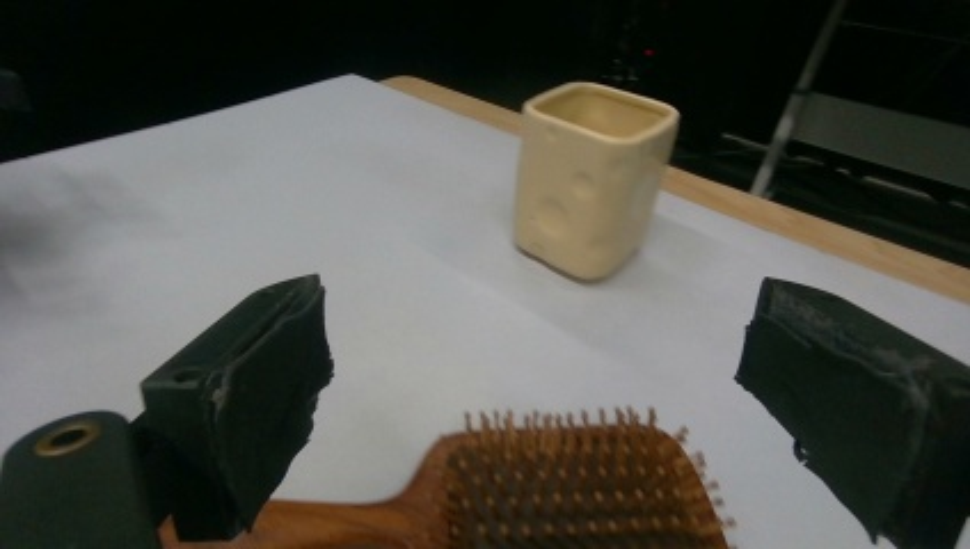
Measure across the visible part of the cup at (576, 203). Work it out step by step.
True size ≈ 13.2 cm
Edges: (558, 268), (609, 88)
Size in the image = √((609 − 558)² + (268 − 88)²) = 187 px
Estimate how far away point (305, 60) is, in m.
0.80
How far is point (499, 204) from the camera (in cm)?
43.2
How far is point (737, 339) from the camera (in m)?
0.32
